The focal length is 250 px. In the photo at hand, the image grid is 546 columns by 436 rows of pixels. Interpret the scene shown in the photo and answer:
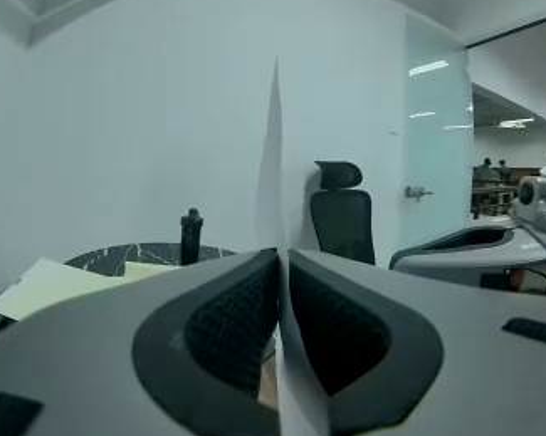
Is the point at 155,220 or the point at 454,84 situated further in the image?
the point at 454,84

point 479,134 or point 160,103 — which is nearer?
point 160,103

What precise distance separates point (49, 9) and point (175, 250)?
1499mm

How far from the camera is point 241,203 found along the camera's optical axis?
1465mm

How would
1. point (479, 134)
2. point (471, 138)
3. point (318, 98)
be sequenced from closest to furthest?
point (318, 98) → point (471, 138) → point (479, 134)

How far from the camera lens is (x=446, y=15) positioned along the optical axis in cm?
173.8

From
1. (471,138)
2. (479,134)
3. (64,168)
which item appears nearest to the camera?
(64,168)

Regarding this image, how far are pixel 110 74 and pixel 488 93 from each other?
379.6 centimetres

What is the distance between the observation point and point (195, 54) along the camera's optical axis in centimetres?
115.0

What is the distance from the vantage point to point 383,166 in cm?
173.8

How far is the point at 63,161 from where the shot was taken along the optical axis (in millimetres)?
1098

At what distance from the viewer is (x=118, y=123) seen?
1136 mm

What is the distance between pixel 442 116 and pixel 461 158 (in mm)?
472

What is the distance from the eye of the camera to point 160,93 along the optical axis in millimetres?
1158

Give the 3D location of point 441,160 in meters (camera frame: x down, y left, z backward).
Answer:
(-0.410, -1.431, -1.903)

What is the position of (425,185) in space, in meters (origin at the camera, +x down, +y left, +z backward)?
(-0.204, -1.241, -1.901)

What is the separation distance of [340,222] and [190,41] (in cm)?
131.5

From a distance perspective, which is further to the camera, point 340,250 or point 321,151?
point 321,151

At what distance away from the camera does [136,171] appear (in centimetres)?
124.0

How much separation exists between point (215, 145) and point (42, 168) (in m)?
0.959

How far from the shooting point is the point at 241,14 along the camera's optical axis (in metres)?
1.152

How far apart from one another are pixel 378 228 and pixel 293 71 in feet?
4.183

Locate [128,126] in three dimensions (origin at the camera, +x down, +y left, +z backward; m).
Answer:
(-0.433, 0.761, -1.158)
